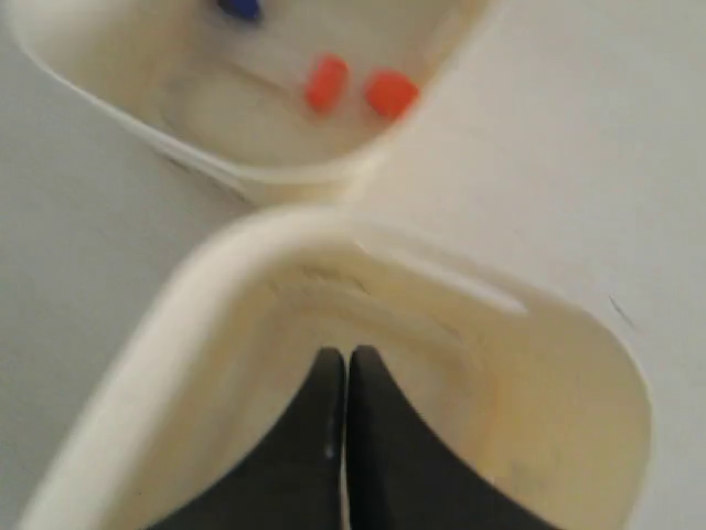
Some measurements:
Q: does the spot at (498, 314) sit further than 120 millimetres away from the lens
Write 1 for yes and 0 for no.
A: 1
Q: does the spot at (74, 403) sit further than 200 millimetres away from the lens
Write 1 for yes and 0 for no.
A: 1
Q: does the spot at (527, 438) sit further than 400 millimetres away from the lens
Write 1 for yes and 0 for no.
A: 0
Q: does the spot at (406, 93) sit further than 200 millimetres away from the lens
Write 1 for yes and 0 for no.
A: 1
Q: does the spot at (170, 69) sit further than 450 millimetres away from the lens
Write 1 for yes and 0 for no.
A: 0
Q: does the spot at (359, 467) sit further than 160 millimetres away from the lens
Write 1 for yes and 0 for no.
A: 0
